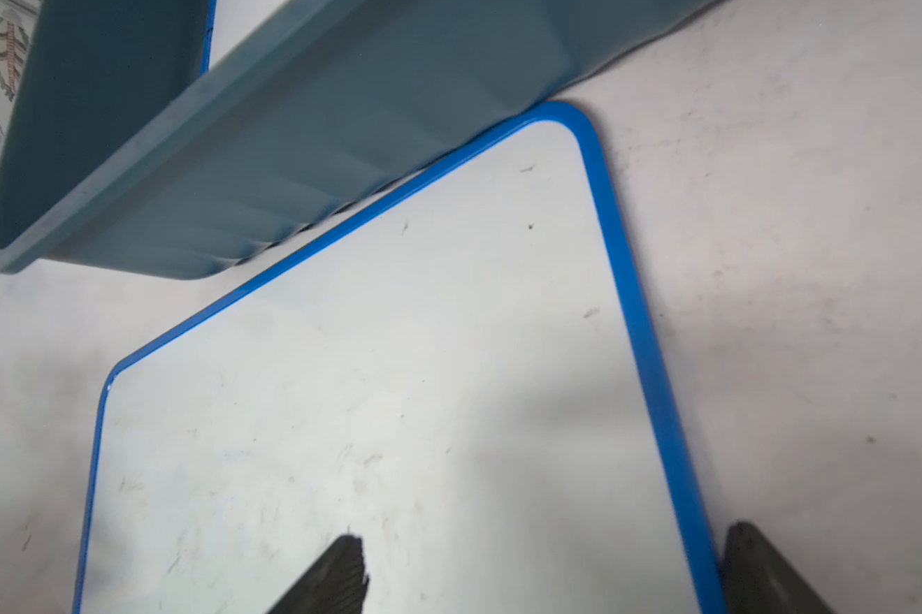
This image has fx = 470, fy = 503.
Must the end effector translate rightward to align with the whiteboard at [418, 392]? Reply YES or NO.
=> NO.
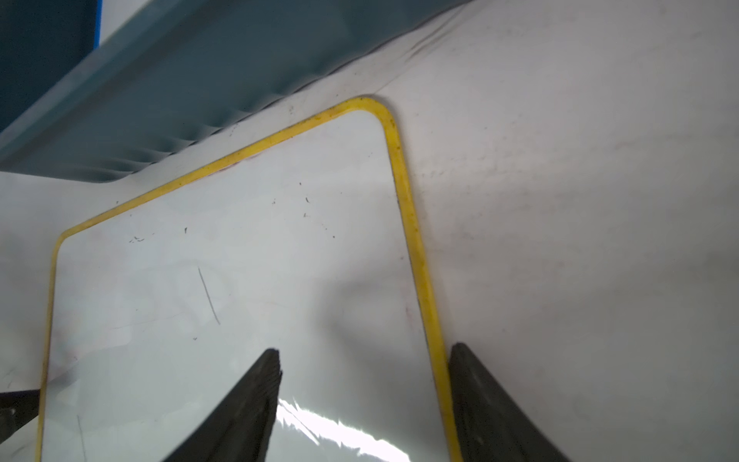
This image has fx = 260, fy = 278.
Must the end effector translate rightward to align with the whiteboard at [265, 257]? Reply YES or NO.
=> NO.
